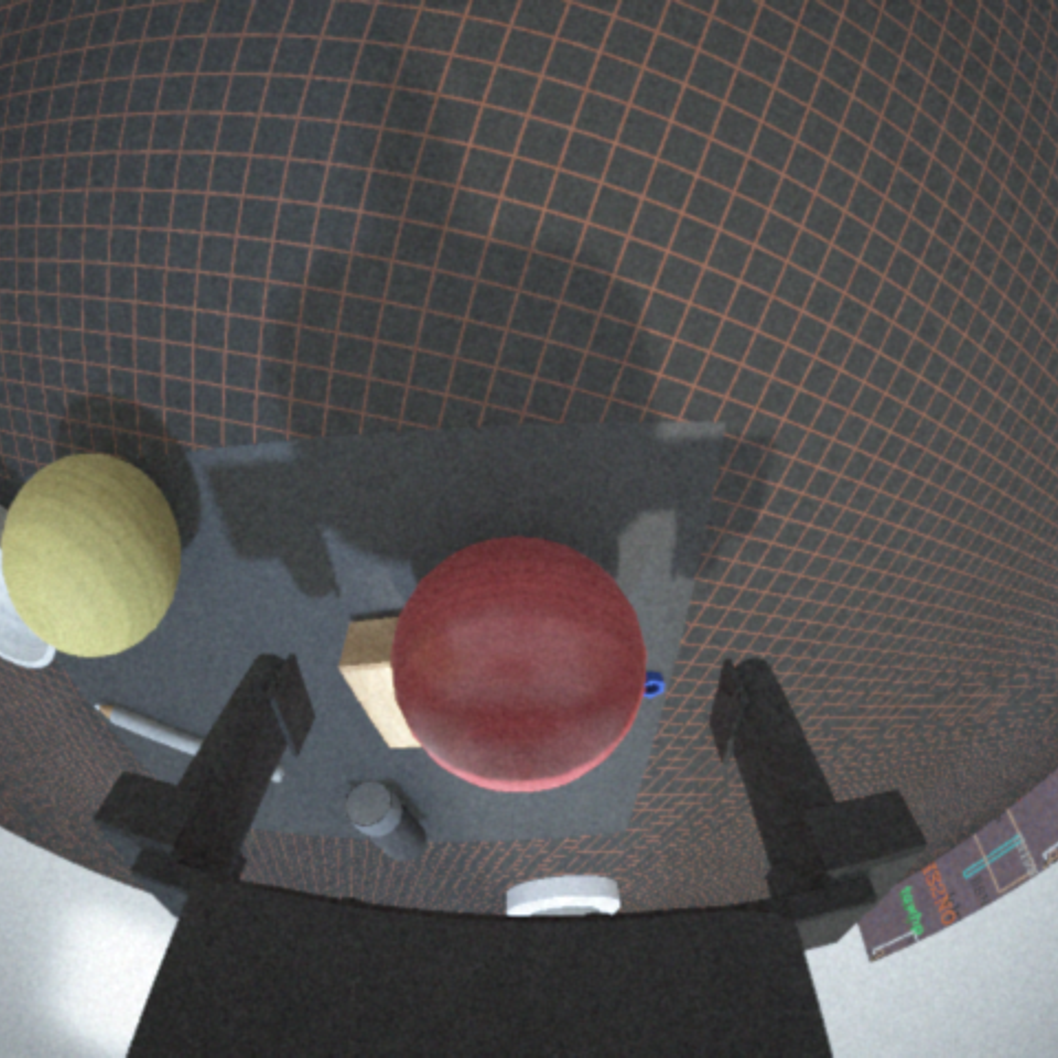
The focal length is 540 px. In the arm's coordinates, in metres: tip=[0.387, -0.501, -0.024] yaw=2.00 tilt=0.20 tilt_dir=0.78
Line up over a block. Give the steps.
Block: pixel (375, 677)
Spot straight below the gripper: (503, 582)
Offset right in the picture: about -0.041 m
Offset up in the picture: about -0.019 m
Picture right, in the arm's axes = (cos(yaw), sin(yaw)) = (cos(2.00), sin(2.00)) = (-0.416, 0.909)
Picture up, in the arm's axes = (-sin(yaw), cos(yaw)) = (-0.909, -0.416)
Move = offset right * picture right + offset up * picture up = -0.041 * (-0.416, 0.909) + (-0.019) * (-0.909, -0.416) = (0.034, -0.029) m
Target = tip + move = (0.387, -0.501) + (0.034, -0.029) = (0.421, -0.530) m
Length of the move = sqrt(0.034^2 + (-0.029)^2) = 0.045 m
Already lined up (within 0.02 m)? 0.045 >= 0.02, so no
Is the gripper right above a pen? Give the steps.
Pen: pixel (162, 732)
Spot straight below the gripper: (503, 582)
Offset right in the picture: about -0.173 m
Offset up in the picture: about -0.087 m
Picture right, in the arm's axes = (cos(yaw), sin(yaw)) = (cos(2.00), sin(2.00)) = (-0.416, 0.909)
Picture up, in the arm's axes = (-sin(yaw), cos(yaw)) = (-0.909, -0.416)
Move = offset right * picture right + offset up * picture up = -0.173 * (-0.416, 0.909) + (-0.087) * (-0.909, -0.416) = (0.151, -0.121) m
Target = tip + move = (0.387, -0.501) + (0.151, -0.121) = (0.538, -0.622) m
Length of the move = sqrt(0.151^2 + (-0.121)^2) = 0.193 m
Lined up (within 0.02 m)? 0.193 >= 0.02, so no
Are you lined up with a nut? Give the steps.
Nut: pixel (653, 684)
Spot straight below the gripper: (503, 582)
Offset right in the picture: about 0.055 m
Offset up in the picture: about -0.057 m
Picture right, in the arm's axes = (cos(yaw), sin(yaw)) = (cos(2.00), sin(2.00)) = (-0.416, 0.909)
Picture up, in the arm's axes = (-sin(yaw), cos(yaw)) = (-0.909, -0.416)
Move = offset right * picture right + offset up * picture up = 0.055 * (-0.416, 0.909) + (-0.057) * (-0.909, -0.416) = (0.029, 0.074) m
Target = tip + move = (0.387, -0.501) + (0.029, 0.074) = (0.416, -0.427) m
Length of the move = sqrt(0.029^2 + 0.074^2) = 0.079 m
Lined up (within 0.02 m)? 0.079 >= 0.02, so no
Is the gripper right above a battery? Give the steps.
Battery: pixel (384, 821)
Spot straight below the gripper: (503, 582)
Offset right in the picture: about -0.064 m
Offset up in the picture: about -0.129 m
Picture right, in the arm's axes = (cos(yaw), sin(yaw)) = (cos(2.00), sin(2.00)) = (-0.416, 0.909)
Picture up, in the arm's axes = (-sin(yaw), cos(yaw)) = (-0.909, -0.416)
Move = offset right * picture right + offset up * picture up = -0.064 * (-0.416, 0.909) + (-0.129) * (-0.909, -0.416) = (0.144, -0.005) m
Target = tip + move = (0.387, -0.501) + (0.144, -0.005) = (0.531, -0.506) m
Length of the move = sqrt(0.144^2 + (-0.005)^2) = 0.144 m
Lined up (within 0.02 m)? 0.144 >= 0.02, so no
